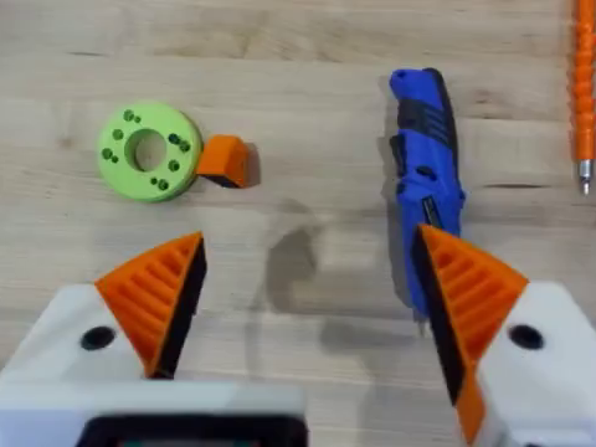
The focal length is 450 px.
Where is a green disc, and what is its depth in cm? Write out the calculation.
Position in the image: (153, 185)
Opposite edges: (136, 199), (160, 103)
Size in pixels = sqrt((160 - 136)^2 + (199 - 103)^2) = 99 px
True size: about 8.7 cm
Depth = focal length * true size / size in pixels = 450 * 8.7 / 99 = 39.5 cm
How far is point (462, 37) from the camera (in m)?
0.41
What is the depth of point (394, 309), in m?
0.40
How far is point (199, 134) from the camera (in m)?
0.41
